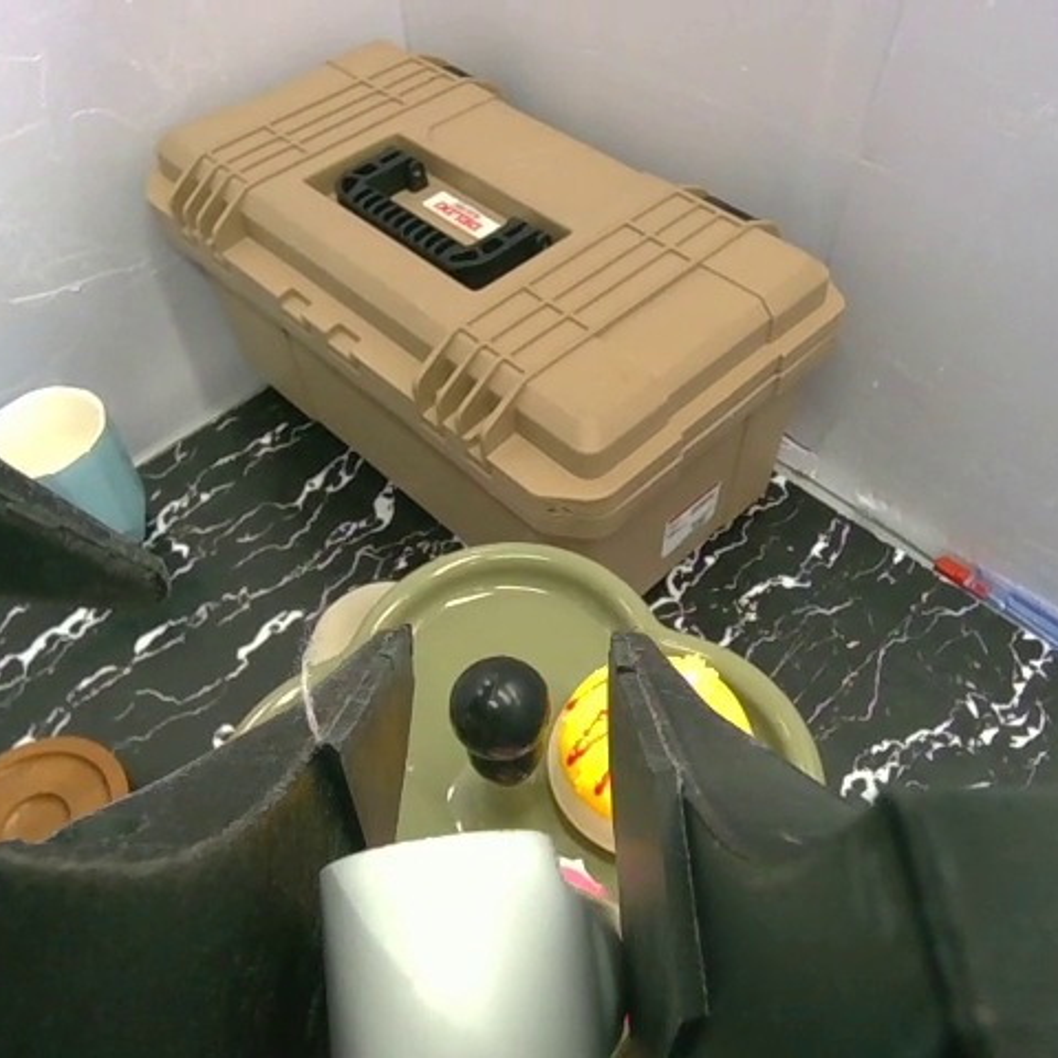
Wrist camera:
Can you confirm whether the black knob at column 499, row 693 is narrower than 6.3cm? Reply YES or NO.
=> YES
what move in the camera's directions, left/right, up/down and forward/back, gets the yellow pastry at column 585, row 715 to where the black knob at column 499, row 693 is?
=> 2.5cm to the left, then 1.4cm up, then 4.5cm back
